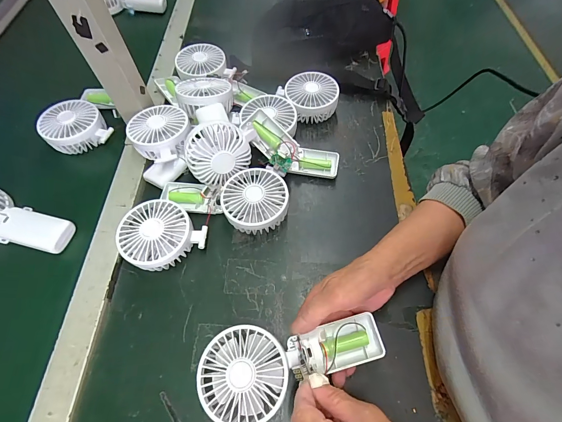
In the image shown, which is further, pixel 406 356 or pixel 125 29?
pixel 125 29

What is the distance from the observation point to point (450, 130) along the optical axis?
1398 mm

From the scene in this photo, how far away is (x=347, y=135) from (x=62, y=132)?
1.431 feet

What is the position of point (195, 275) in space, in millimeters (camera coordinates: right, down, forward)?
(-109, 82, 378)

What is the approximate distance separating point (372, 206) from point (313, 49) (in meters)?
0.330

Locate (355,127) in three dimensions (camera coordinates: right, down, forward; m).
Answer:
(0.124, -0.139, 0.489)

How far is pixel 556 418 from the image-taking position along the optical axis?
0.604 ft

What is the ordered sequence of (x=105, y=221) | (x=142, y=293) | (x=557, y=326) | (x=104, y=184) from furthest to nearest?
1. (x=104, y=184)
2. (x=105, y=221)
3. (x=142, y=293)
4. (x=557, y=326)

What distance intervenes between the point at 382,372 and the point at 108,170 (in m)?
0.501

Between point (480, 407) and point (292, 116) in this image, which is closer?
point (480, 407)

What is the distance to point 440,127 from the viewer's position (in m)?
1.400

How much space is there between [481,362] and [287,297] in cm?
20.0

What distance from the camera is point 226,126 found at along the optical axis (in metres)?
0.398

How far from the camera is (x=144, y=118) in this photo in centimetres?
43.6

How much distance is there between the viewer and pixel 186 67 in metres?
0.515

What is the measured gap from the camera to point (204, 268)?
15.07 inches

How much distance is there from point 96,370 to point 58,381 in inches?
1.44

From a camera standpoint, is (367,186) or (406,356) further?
(367,186)

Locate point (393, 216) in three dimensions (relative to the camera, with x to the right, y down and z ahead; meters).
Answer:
(0.154, 0.007, 0.403)

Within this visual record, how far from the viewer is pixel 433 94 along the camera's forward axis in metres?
1.855

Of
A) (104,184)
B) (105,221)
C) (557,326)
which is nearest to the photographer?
(557,326)

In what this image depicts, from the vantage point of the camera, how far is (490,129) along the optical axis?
1359 mm

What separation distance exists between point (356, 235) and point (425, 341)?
14.6 cm
